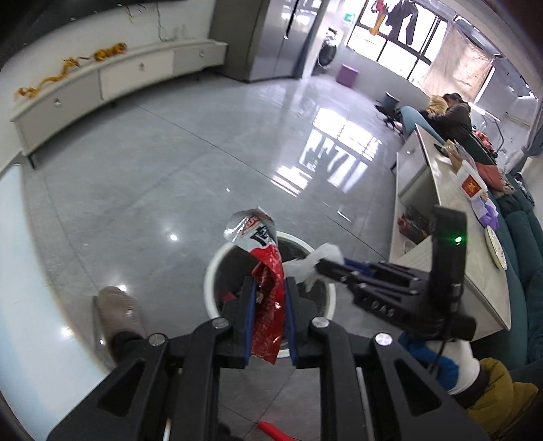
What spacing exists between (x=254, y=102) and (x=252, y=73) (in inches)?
19.15

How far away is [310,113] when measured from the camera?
1502mm

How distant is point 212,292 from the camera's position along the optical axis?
0.342 meters

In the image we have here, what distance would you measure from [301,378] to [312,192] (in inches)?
30.38

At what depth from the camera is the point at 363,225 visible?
93.0cm

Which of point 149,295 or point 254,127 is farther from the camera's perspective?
point 254,127

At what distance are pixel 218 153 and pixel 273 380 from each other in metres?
0.954

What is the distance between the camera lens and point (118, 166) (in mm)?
757

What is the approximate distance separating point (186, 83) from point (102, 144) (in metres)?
0.992

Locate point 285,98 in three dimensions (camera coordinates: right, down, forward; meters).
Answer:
(0.152, -1.143, 1.573)

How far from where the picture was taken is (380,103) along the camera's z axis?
2.750 meters

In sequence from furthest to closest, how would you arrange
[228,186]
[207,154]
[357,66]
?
[357,66], [207,154], [228,186]

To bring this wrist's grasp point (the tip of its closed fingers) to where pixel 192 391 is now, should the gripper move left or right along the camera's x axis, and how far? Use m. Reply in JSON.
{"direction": "left", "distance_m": 0.022}

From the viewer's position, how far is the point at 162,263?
600 millimetres

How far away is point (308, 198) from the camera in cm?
92.0

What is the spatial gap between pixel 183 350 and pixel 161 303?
1.880ft

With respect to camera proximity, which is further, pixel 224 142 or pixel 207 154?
pixel 224 142

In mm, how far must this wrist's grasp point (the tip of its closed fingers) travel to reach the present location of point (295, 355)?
65

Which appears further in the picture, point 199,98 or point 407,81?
point 407,81

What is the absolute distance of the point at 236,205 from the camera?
0.797 metres

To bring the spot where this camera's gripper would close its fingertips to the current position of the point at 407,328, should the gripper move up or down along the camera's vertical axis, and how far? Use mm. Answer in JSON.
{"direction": "down", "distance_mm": 44}

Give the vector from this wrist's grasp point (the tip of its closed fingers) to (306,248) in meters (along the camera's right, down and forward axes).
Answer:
(0.083, 0.008, 0.309)

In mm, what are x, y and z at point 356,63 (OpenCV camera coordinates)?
(1512, -2819, 2482)

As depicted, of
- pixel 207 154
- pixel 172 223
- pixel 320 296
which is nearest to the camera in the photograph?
pixel 320 296

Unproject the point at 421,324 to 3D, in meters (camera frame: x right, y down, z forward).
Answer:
(0.118, 0.074, 0.116)

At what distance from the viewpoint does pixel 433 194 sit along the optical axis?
2.355 feet

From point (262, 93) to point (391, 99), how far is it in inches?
86.32
